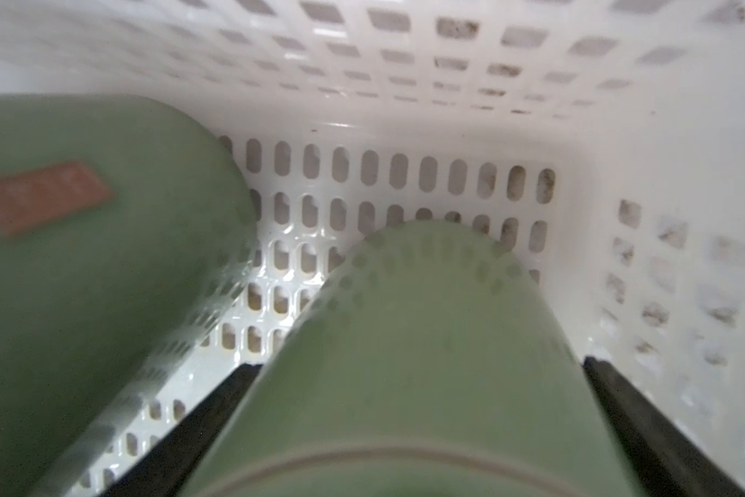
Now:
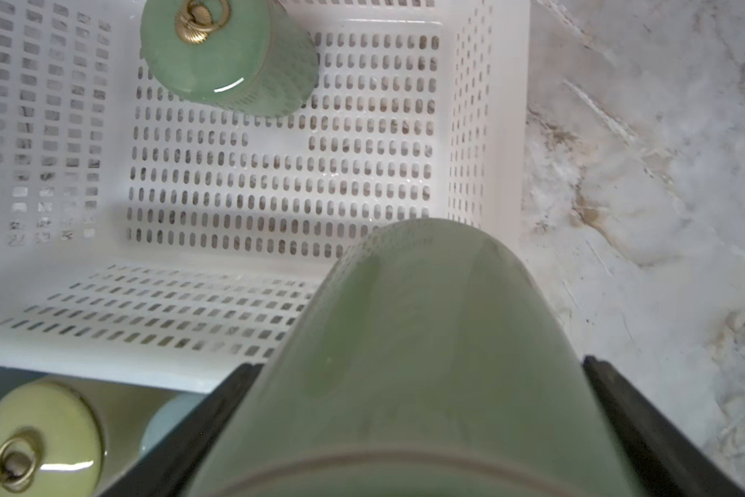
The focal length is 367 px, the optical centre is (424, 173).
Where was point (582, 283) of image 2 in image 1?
out of view
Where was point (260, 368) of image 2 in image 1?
on the gripper
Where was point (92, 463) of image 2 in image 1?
out of view
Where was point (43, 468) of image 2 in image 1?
out of view
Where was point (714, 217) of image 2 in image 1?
out of view
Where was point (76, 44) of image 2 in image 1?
out of view
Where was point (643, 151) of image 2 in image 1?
out of view
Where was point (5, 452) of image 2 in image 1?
out of view
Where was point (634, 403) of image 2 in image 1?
on the gripper
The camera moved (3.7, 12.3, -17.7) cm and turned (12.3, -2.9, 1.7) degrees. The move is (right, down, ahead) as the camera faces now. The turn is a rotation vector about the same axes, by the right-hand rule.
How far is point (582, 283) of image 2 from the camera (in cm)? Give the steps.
Same point in image 1: out of view, so can't triangulate
Depth by eye ≈ 27.9 cm
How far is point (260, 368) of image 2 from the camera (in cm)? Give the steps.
Same point in image 1: it moves with the camera, so can't triangulate
Depth by eye ≈ 9.2 cm
